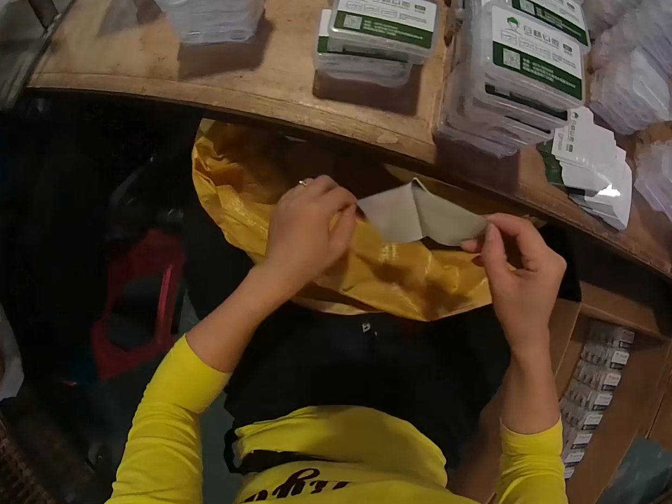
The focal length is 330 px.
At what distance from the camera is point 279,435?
358mm

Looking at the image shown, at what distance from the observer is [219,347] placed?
0.905 feet

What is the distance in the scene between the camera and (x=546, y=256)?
0.206 metres

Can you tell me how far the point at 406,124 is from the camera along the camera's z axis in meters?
0.293

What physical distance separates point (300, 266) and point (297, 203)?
0.053m

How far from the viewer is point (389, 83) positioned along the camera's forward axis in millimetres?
271

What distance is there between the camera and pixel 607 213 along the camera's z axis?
0.960 ft

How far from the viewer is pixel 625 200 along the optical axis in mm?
288

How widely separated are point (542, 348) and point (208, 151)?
0.386m

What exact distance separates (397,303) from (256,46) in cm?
35.7

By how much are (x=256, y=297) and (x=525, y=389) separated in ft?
0.832

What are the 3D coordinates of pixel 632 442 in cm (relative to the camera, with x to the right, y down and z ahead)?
(68.3, 44.9, 44.1)

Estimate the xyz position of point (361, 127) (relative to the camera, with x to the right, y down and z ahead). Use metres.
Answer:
(0.022, -0.114, 0.290)

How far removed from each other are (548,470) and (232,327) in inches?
13.12

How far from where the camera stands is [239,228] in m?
0.385

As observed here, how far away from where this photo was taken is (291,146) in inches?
23.73

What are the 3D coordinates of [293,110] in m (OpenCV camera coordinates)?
(-0.040, -0.128, 0.284)
